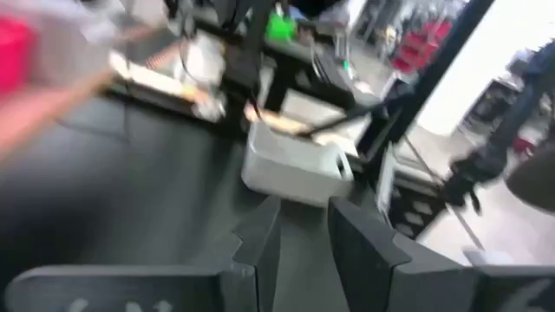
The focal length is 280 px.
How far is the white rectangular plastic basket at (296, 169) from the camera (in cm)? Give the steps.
Physical span ≈ 19.0 cm
Opposite edges: (246, 152), (350, 183)
Span in pixels = √((350 - 246)² + (183 - 152)²) = 109 px
Depth = focal length · physical span / span in pixels = 280 · 19.0 / 109 = 48.8 cm
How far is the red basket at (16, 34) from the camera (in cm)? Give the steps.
Physical span ≈ 6.3 cm
Opposite edges: (16, 21), (16, 88)
Span in pixels = 88 - 21 = 67 px
Depth = focal length · physical span / span in pixels = 280 · 6.3 / 67 = 26.3 cm
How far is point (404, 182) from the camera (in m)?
0.707
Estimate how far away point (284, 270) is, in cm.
39.1
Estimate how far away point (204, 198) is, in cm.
44.9
